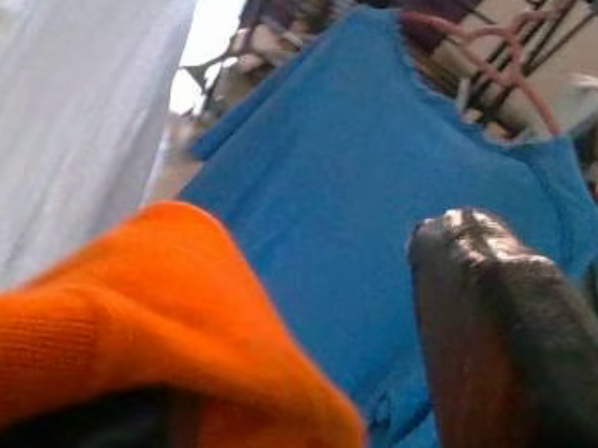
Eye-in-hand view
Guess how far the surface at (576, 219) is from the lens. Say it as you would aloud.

Twenty-four inches

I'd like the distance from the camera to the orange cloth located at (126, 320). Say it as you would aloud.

Three inches

